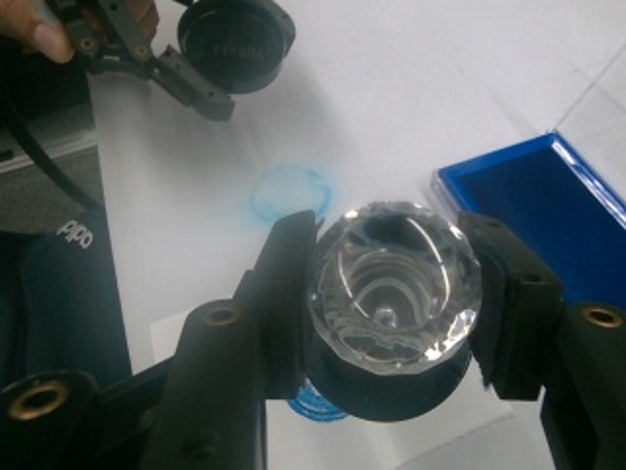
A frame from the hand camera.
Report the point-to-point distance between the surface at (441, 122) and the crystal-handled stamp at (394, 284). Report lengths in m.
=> 0.23 m
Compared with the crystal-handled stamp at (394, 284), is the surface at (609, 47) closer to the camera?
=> no
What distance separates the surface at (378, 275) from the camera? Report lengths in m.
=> 0.08 m
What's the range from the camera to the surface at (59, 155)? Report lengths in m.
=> 1.14 m
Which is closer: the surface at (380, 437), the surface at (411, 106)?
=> the surface at (380, 437)
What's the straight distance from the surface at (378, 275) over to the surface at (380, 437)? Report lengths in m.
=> 0.13 m
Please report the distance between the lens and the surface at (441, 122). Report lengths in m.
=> 0.28 m
